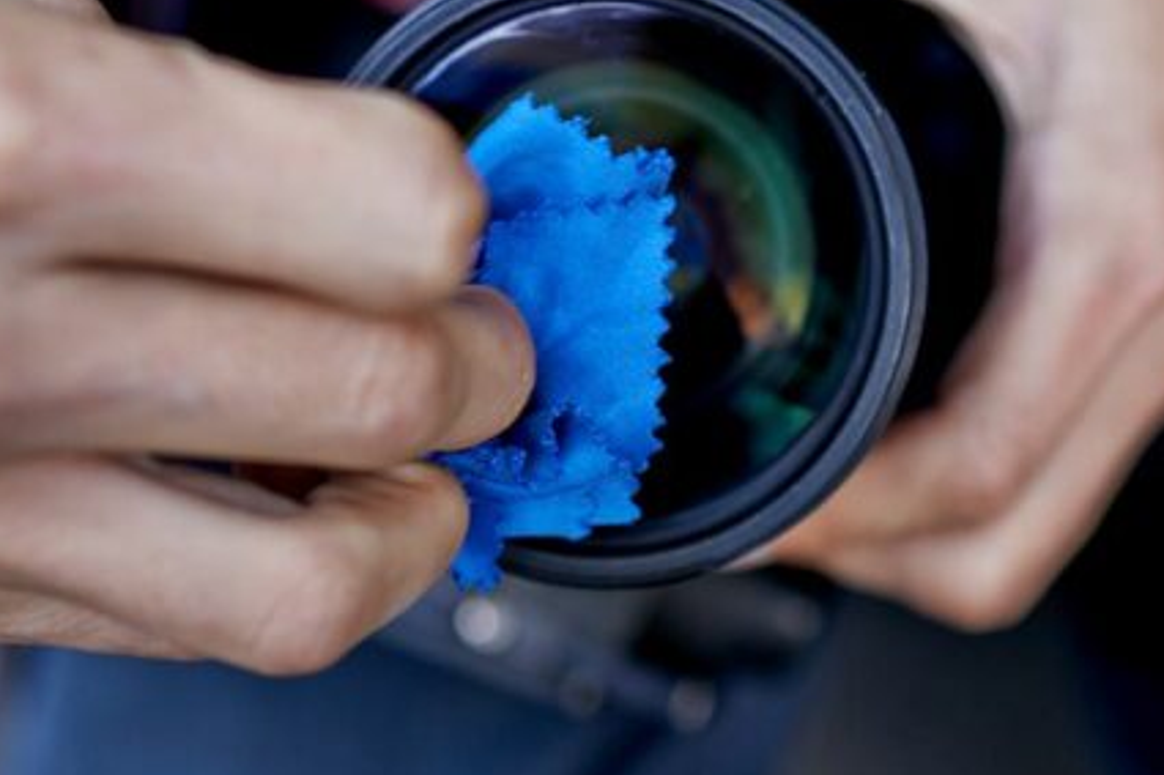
<question>When you look at this photo, can you tell me which of the two, the blue microfiber cloth at column 576, row 327 or the lens barrel at column 760, row 228, is positioned farther away from the camera that took it?</question>
<answer>The lens barrel.</answer>
<question>Can you tell how far the black lens barrel at column 888, row 165 is from the camera?</question>
<answer>37.6 cm.</answer>
